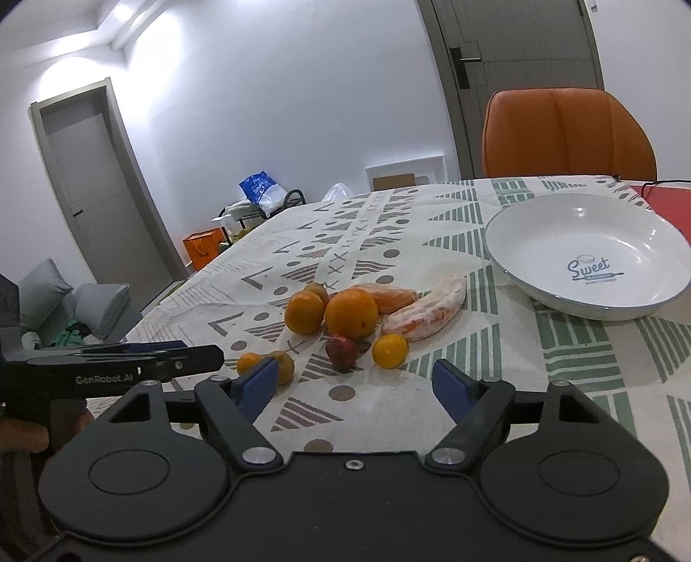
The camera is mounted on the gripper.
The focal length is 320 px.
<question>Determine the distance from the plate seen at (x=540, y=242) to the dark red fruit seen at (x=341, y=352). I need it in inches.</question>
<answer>About 9.0 in.</answer>
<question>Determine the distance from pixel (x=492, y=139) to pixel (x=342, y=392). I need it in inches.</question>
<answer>About 26.0 in.</answer>
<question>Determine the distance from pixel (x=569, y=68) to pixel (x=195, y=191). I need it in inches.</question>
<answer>About 107.4 in.</answer>
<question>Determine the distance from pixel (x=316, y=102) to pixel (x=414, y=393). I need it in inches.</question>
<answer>About 74.3 in.</answer>
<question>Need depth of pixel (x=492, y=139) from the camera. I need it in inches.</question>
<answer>Its depth is about 24.8 in.</answer>
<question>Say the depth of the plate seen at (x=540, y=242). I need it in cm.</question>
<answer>About 29.1 cm.</answer>
